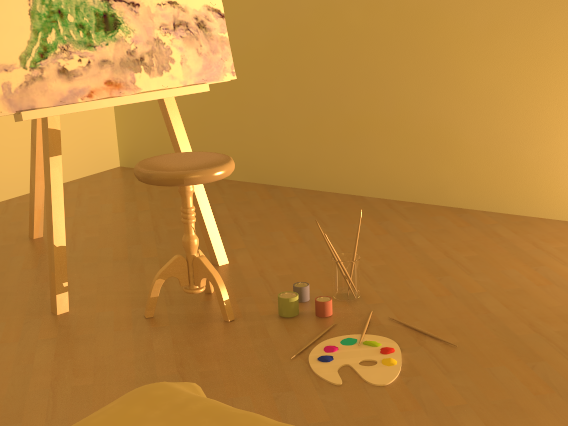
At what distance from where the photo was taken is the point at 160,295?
11.1ft

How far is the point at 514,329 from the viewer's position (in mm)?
2934

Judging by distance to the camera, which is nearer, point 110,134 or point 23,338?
point 23,338

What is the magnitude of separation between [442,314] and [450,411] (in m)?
0.70

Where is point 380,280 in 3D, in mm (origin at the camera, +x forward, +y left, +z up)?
(3435, -373, -262)

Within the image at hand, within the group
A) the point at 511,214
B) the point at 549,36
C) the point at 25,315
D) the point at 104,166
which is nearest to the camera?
the point at 25,315

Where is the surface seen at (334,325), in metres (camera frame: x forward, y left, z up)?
(3.03, -0.17, -0.39)

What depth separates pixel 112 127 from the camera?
18.2ft

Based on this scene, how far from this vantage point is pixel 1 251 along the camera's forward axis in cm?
400

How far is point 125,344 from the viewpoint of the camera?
9.64 ft

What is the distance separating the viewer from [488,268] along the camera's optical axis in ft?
11.5

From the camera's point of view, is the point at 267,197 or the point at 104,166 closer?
the point at 267,197

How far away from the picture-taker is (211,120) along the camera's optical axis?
513 centimetres

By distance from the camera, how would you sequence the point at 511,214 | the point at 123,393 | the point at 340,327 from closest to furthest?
the point at 123,393, the point at 340,327, the point at 511,214

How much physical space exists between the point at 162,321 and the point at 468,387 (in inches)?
44.4

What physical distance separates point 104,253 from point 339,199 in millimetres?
1323

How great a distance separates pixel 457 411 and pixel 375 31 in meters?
2.45

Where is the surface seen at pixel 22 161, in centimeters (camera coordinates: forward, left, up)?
(500, 148, 29)

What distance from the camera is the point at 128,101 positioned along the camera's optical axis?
333 centimetres

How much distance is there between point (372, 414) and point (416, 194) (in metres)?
2.21

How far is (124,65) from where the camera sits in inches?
132

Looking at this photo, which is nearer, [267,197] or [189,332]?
[189,332]

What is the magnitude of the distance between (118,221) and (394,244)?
4.65 feet
